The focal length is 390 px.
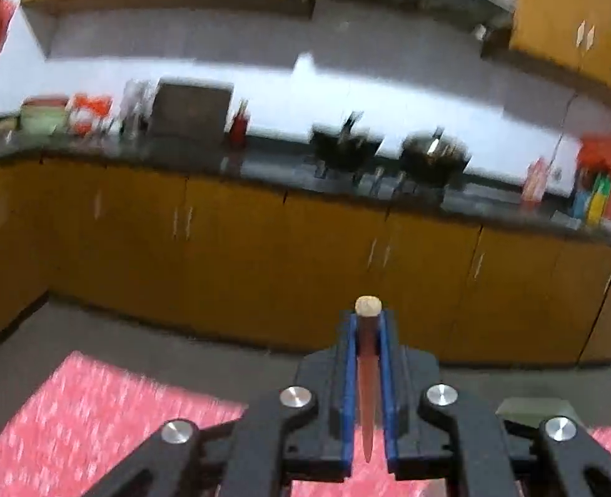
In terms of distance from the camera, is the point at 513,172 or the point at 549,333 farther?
the point at 513,172

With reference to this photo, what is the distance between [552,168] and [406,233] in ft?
3.740

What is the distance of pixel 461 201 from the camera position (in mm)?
1490

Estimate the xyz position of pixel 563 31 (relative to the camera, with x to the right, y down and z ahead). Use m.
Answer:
(1.133, -0.987, 1.240)

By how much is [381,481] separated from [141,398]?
1.078ft

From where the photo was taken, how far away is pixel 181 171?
53.81 inches

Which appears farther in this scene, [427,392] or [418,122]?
[418,122]

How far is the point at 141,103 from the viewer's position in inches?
68.56

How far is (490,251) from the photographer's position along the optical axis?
1399 millimetres

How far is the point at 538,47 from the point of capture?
1288mm

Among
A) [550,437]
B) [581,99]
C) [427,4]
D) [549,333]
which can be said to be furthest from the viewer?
[581,99]

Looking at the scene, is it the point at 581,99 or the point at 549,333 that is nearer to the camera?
the point at 549,333

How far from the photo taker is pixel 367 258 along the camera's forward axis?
1.438 meters

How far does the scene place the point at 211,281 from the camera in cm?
151.3

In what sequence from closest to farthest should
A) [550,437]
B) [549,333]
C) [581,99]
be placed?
[550,437] < [549,333] < [581,99]

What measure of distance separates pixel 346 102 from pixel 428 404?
186.8cm

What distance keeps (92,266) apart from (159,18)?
1.302m

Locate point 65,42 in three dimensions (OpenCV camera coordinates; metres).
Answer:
(-1.510, -1.179, 1.741)

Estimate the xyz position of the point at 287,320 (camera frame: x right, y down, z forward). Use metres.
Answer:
(-0.075, 0.294, 1.556)

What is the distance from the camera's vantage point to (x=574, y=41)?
1248 millimetres

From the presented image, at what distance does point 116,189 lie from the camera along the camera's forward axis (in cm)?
140.8

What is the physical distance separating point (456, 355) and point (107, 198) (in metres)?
1.637

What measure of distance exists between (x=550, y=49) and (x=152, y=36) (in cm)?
198.1
